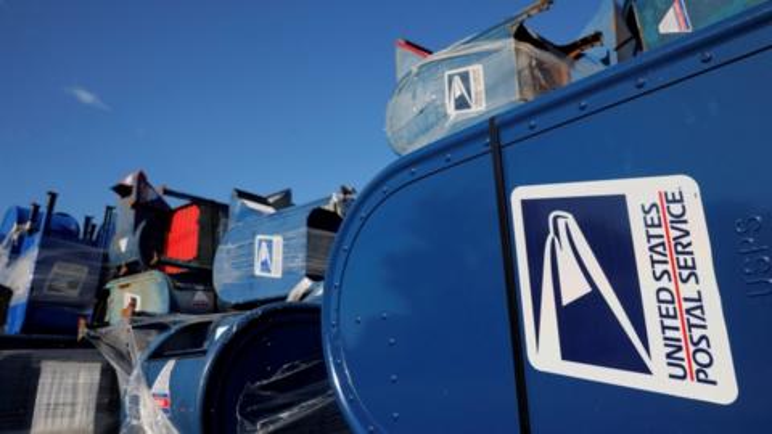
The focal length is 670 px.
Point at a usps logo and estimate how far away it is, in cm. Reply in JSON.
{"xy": [623, 286], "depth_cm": 84.2}
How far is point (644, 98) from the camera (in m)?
0.850
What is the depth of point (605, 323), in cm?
84.7
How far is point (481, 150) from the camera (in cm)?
99.9
